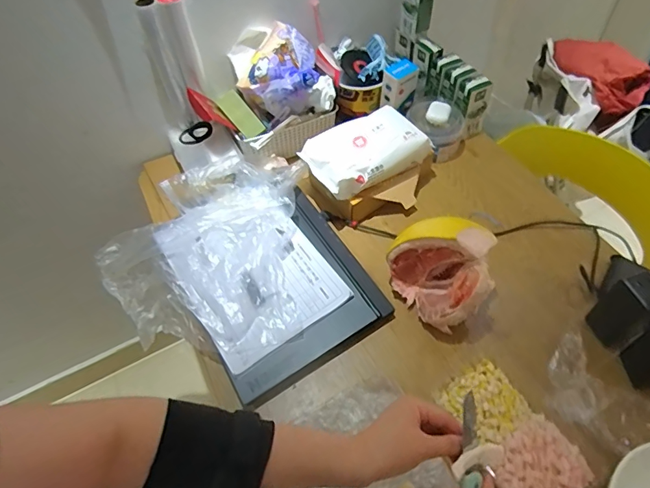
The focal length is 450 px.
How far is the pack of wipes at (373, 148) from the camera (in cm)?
82.8
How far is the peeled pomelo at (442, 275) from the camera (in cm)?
69.3
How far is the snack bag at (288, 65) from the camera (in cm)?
87.2
